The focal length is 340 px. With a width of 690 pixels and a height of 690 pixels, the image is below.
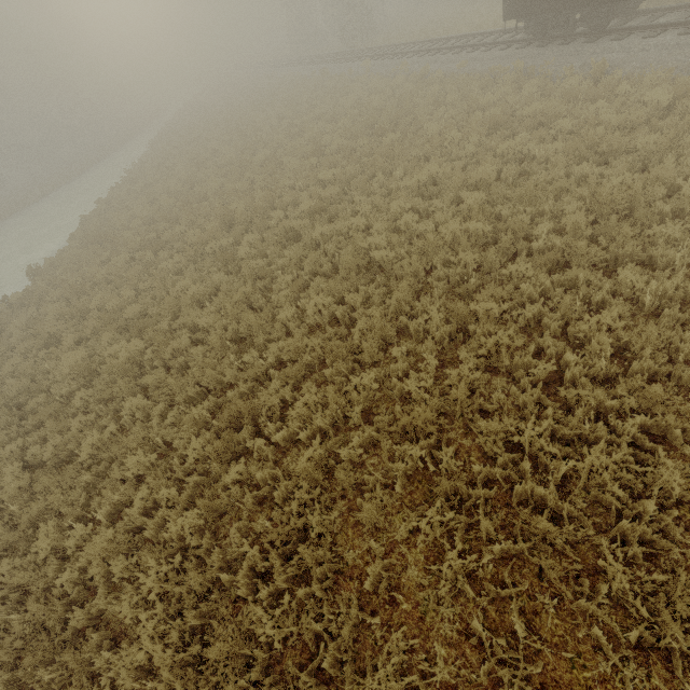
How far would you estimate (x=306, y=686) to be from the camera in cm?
357

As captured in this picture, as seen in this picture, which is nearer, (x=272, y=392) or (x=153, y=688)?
(x=153, y=688)

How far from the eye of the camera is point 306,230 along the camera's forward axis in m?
10.6

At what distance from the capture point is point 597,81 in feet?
36.2

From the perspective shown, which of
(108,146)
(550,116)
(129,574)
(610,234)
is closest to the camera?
(129,574)

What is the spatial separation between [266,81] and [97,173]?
1996 cm

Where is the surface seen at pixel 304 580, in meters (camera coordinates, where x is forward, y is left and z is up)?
(4.59, 0.54, -3.13)

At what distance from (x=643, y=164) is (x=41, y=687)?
1433 cm

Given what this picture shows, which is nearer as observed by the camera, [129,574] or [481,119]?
[129,574]

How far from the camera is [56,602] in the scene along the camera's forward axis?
521cm

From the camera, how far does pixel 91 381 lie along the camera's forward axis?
9312 millimetres

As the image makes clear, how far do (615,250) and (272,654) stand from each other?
26.4ft

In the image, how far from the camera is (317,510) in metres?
4.74

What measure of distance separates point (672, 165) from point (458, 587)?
352 inches

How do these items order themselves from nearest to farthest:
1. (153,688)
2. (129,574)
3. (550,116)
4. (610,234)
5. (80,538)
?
(153,688), (129,574), (80,538), (610,234), (550,116)

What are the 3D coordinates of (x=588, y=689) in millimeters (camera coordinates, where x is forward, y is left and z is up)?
(3223, -2271, -3218)

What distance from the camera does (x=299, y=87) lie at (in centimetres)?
2606

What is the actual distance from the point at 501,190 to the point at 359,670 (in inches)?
378

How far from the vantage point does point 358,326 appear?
6.77 metres

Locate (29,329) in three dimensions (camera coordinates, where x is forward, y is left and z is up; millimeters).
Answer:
(12234, 11183, 554)

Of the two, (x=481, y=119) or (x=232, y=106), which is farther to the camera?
(x=232, y=106)

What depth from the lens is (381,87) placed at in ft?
60.4

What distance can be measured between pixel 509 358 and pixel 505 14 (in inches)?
623
